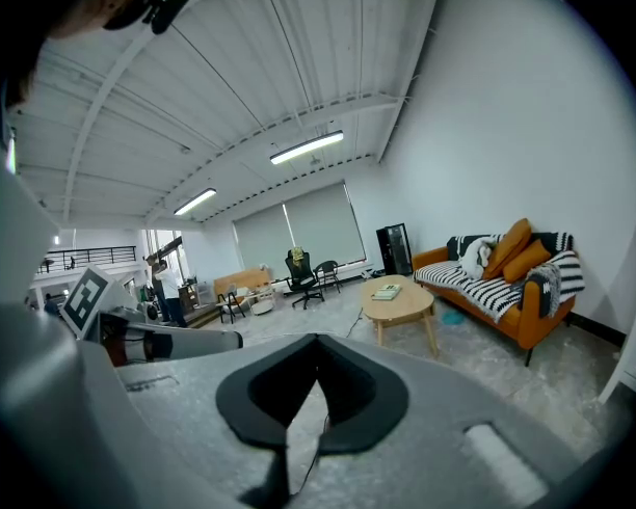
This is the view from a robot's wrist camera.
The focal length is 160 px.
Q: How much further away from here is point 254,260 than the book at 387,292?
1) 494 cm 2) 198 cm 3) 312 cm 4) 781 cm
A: 3) 312 cm
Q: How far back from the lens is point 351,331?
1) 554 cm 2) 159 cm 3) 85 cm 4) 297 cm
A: 2) 159 cm
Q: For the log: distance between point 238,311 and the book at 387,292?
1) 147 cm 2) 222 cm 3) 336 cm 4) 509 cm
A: 3) 336 cm
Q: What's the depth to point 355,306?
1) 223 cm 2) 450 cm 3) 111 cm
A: 1) 223 cm
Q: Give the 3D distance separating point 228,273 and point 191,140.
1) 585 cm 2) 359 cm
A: 2) 359 cm
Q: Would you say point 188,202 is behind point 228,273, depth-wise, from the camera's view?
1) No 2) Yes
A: 1) No
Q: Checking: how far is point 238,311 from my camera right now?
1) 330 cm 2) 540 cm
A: 1) 330 cm
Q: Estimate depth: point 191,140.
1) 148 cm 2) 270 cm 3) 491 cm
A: 1) 148 cm
